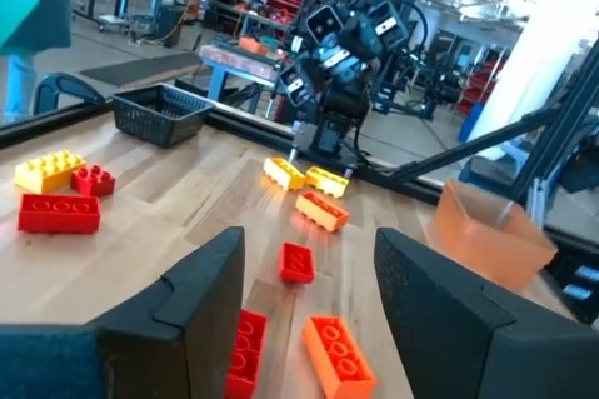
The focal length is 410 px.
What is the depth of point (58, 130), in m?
0.55
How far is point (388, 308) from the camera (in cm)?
9.7
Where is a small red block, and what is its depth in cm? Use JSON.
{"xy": [93, 180], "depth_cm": 42.7}
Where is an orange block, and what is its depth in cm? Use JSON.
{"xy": [345, 374], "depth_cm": 28.9}
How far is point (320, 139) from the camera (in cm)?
75.9
